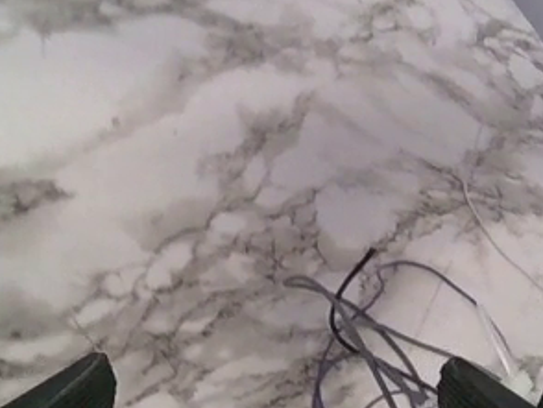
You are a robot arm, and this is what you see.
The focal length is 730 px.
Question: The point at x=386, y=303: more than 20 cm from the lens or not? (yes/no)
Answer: yes

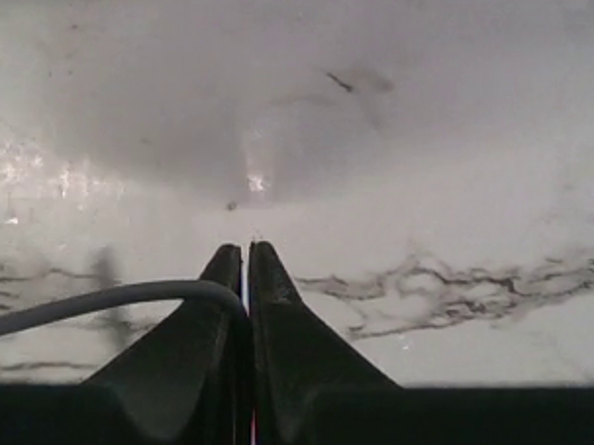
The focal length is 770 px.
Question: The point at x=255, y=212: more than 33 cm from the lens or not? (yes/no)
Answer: no

